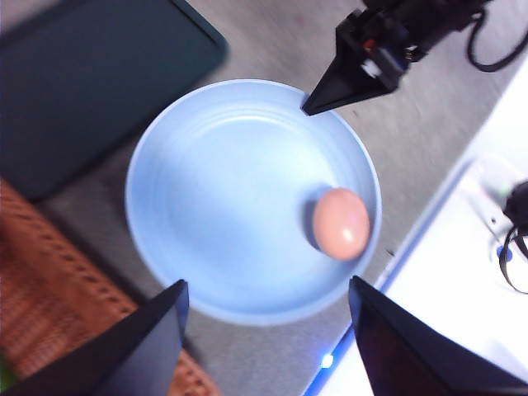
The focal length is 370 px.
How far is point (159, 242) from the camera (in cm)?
32.9
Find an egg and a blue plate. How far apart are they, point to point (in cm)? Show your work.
Egg: at (340, 222), depth ≈ 32.3 cm
Blue plate: at (232, 168), depth ≈ 37.3 cm
Gap in the image plane ≈ 11.1 cm
Depth gap = 37.3 - 32.3 = 5.0 cm
Total distance = √(gap in the image plane² + depth gap²) = √(11.1² + 5.0²) = 12.2 cm
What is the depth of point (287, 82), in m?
0.429
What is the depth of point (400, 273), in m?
0.383
